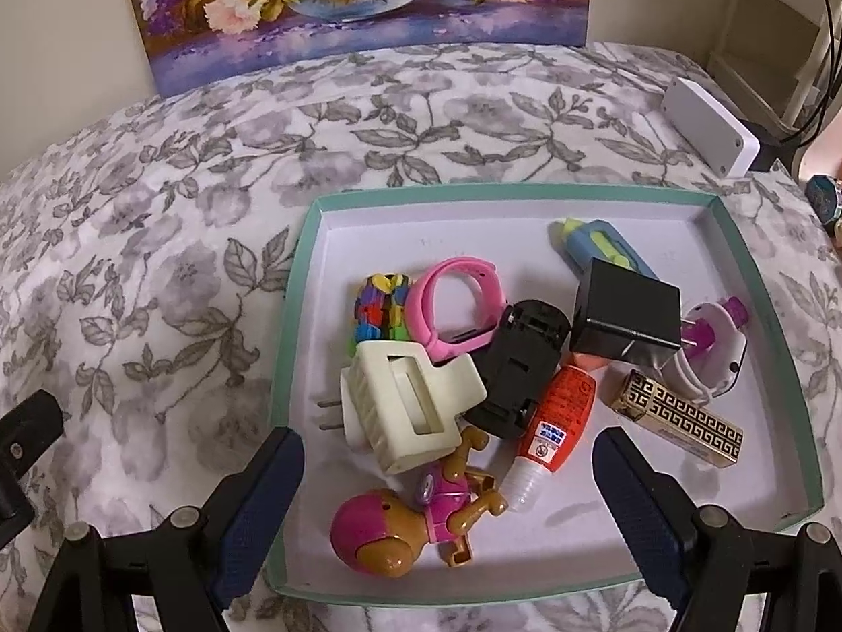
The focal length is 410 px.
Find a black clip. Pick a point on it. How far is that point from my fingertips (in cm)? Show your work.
Where the fingertips would meet: at (448, 434), depth ≈ 12.9 cm
Black clip: at (518, 374), depth ≈ 19.0 cm
Forward = object depth - fingertip depth = 19.0 - 12.9 = 6.1 cm
Right of the fingertips ≈ 3.3 cm
Down from the fingertips ≈ -1.2 cm
Distance = sqrt(forward^2 + right^2 + down^2) = sqrt(6.1^2 + 3.3^2 + (-1.2)^2) = 7.0 cm
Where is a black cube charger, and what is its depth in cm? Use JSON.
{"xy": [626, 310], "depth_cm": 17.6}
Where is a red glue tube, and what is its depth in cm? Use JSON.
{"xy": [555, 424], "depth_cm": 18.2}
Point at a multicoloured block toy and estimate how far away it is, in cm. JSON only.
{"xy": [380, 306], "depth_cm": 20.5}
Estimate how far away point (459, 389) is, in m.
0.173
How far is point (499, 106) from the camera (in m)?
0.343
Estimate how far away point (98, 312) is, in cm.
25.0
